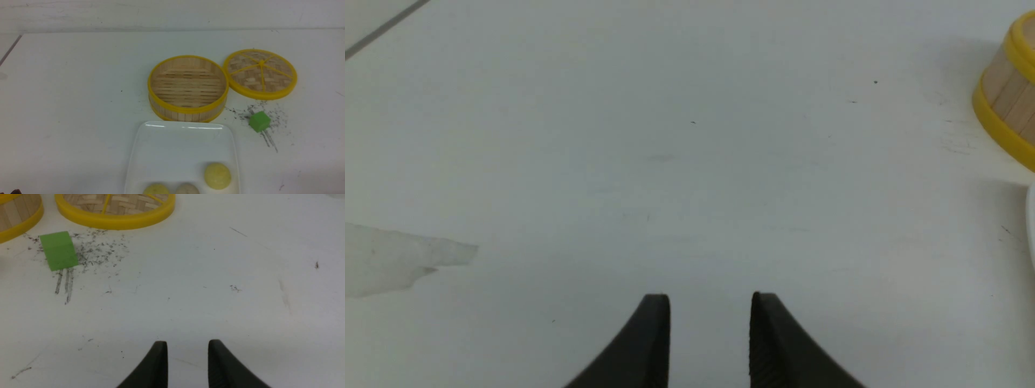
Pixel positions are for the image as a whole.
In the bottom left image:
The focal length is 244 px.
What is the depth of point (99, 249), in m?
0.312
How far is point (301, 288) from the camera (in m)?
0.289
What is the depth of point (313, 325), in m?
0.253
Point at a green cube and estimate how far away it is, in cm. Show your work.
Position in the image: (58, 250)
Edge pixels: (54, 232), (65, 268)
Size in the image = sqrt((65 - 54)^2 + (268 - 232)^2) = 38 px
Real size: about 4.0 cm
Distance = focal length * real size / size in the image = 244 * 4.0 / 38 = 25.7 cm
